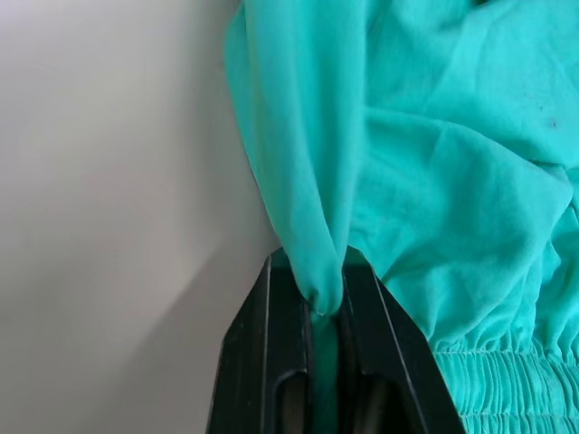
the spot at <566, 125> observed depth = 112 millimeters
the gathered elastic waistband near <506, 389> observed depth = 108 millimeters
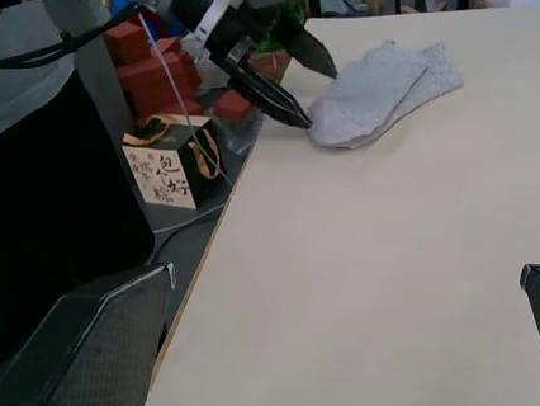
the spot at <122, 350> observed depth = 78 millimeters
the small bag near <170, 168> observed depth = 1162 millimeters
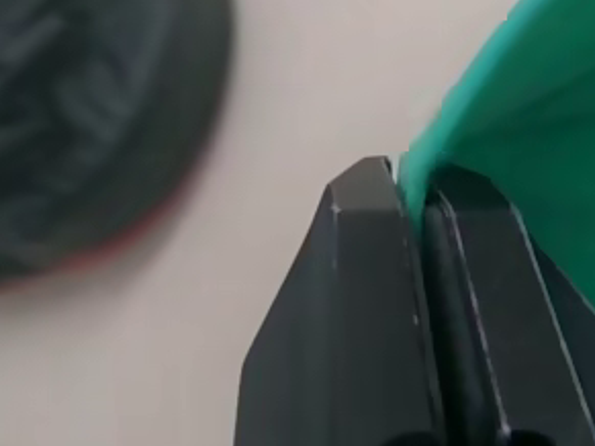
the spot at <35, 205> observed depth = 378 millimeters
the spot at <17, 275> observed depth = 427 millimeters
